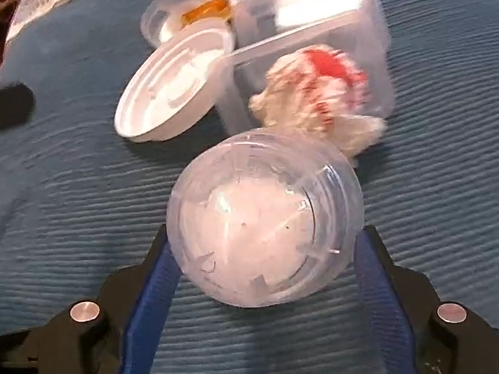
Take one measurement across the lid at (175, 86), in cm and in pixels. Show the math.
Physical size ≈ 9.1 cm
Edges: (125, 137), (231, 31)
Apparent size = √((231 - 125)² + (137 - 31)²) = 150 px
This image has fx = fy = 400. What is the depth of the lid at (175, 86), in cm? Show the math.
Distance from the camera = focal length · physical size / apparent size = 400 · 9.1 / 150 = 24.3 cm
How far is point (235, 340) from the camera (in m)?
0.16
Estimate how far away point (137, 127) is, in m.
0.24
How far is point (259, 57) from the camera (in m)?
0.20
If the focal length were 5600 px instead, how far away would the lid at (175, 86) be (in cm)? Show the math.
Distance from the camera = focal length · physical size / apparent size = 5600 · 9.1 / 150 = 339.7 cm
